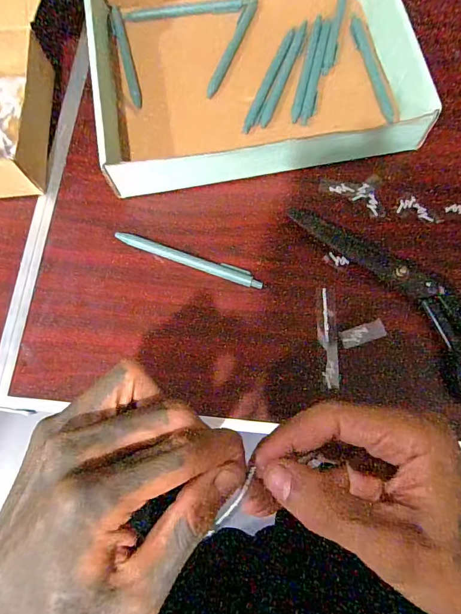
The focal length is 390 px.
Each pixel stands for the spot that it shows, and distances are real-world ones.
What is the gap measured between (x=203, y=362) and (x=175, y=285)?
0.077 m

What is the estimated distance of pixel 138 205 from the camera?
378 mm

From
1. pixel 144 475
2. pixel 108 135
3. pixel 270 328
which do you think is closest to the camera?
pixel 144 475

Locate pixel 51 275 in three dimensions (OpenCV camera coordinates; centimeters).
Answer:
(-16.8, -2.9, 36.6)

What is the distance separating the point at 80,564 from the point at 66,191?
333 mm

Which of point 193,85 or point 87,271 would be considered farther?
point 193,85

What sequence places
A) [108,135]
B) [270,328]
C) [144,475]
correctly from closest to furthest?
[144,475] < [270,328] < [108,135]

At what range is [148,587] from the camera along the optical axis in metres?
0.162

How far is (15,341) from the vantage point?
1.140ft

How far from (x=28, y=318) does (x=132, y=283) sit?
9.7 cm

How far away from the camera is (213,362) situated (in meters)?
0.339

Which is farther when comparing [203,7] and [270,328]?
[203,7]

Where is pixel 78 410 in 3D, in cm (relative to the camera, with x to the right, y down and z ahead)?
(-7.3, 5.0, 18.8)

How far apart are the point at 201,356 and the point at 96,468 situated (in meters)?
0.182

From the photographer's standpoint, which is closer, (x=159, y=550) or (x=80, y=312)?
(x=159, y=550)

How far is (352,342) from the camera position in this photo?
34.2 centimetres

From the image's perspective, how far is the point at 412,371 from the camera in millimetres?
323

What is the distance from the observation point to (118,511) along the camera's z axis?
0.507ft

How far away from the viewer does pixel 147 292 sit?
0.360 meters

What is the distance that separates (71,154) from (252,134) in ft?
0.607

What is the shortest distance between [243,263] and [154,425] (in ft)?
0.695

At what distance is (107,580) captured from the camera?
0.161 meters

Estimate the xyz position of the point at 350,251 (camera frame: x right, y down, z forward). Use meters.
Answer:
(0.112, -0.052, 0.364)
